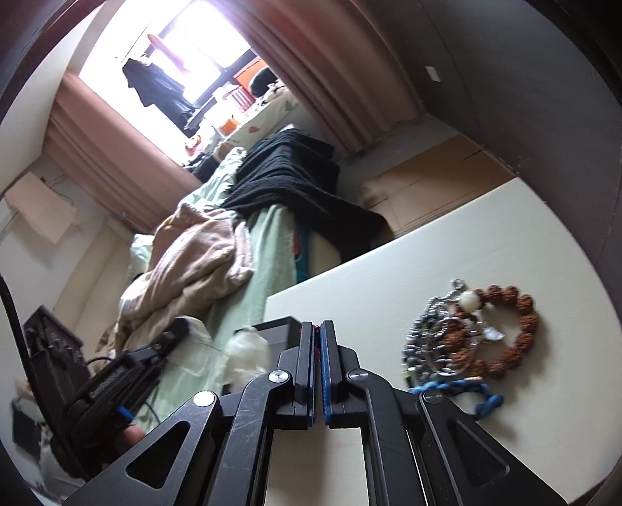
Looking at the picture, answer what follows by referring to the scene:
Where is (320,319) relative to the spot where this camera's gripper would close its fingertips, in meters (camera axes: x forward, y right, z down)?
(0.174, 0.007, 0.030)

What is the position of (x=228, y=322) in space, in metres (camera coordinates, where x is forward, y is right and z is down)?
(0.440, -0.169, 0.106)

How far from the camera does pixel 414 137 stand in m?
1.172

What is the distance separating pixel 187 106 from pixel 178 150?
58.8 cm

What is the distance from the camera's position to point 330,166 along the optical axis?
106.6cm

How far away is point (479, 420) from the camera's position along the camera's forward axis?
129mm

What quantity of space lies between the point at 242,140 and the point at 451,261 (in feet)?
5.336

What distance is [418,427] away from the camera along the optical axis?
2.37 inches

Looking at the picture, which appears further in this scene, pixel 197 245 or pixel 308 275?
pixel 308 275

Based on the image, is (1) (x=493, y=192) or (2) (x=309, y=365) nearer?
(2) (x=309, y=365)

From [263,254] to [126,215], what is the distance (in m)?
2.094

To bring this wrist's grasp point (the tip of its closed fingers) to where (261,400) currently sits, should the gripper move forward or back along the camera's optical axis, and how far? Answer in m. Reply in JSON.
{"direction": "back", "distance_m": 0.065}

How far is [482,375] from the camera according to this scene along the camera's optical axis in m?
0.138

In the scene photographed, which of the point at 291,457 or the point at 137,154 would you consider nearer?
the point at 291,457

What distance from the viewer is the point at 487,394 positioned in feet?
0.416

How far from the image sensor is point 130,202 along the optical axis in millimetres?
1621

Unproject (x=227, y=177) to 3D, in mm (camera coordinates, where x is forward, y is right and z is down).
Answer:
(1048, -420, -435)

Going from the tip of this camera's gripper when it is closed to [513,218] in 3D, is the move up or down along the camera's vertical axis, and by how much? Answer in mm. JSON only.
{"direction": "up", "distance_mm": 92}

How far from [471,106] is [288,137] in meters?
0.848

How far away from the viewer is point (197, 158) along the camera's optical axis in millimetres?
1904

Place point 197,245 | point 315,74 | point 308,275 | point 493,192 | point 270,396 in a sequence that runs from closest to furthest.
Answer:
1. point 270,396
2. point 493,192
3. point 197,245
4. point 308,275
5. point 315,74

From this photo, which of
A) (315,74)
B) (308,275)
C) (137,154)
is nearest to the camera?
(308,275)

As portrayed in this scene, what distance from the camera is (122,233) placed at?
5.805 ft

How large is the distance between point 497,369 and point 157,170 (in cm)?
205.3

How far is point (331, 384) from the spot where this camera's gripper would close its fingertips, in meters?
0.055

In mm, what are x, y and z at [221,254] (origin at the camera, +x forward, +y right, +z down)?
(504, -208, -29)

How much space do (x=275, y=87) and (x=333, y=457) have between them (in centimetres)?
171.9
